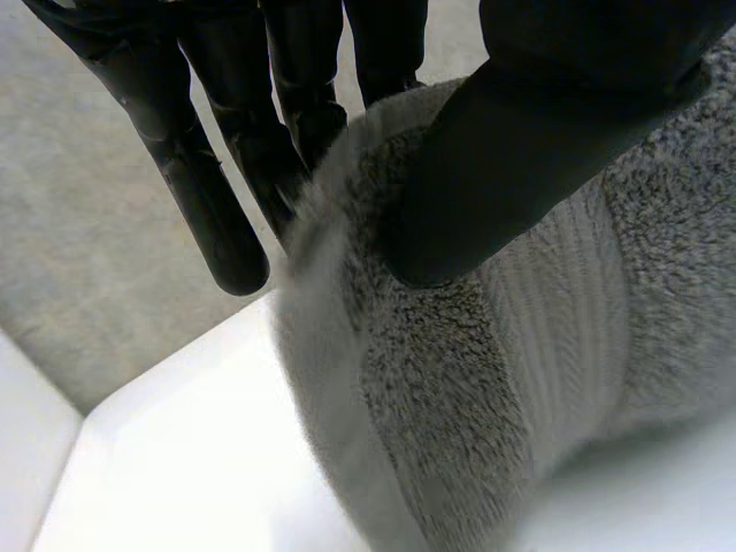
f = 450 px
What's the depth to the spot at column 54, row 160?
23.2 inches.
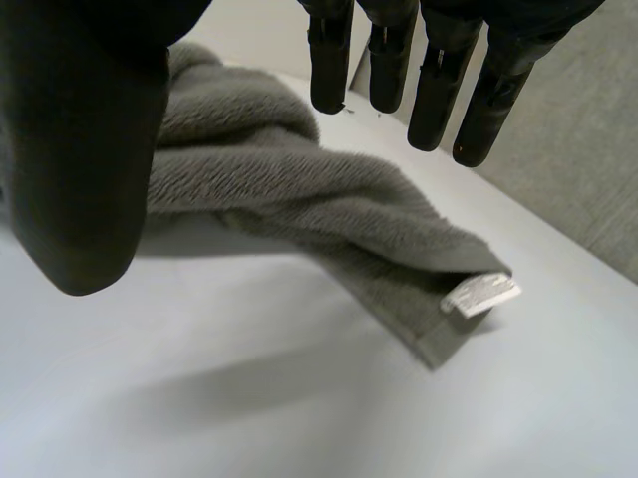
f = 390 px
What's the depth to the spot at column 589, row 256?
20.4 inches.
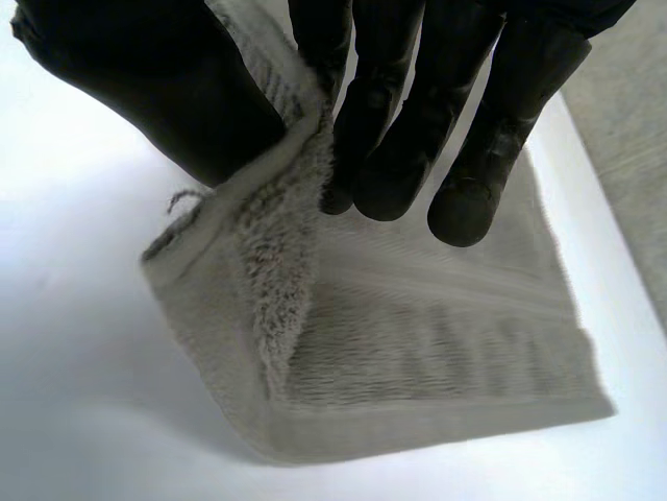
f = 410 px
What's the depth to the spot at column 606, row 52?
24.3 inches.
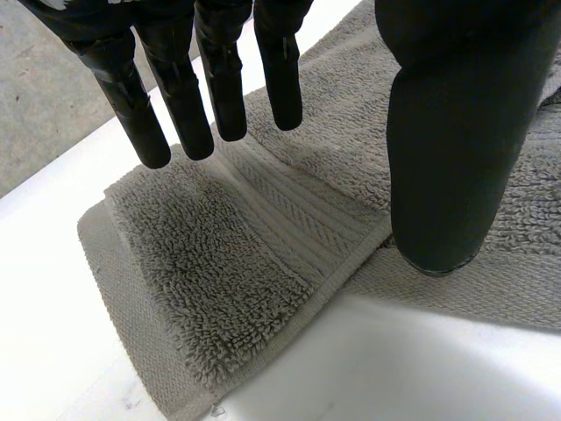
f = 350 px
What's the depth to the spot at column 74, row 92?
22.3 inches.
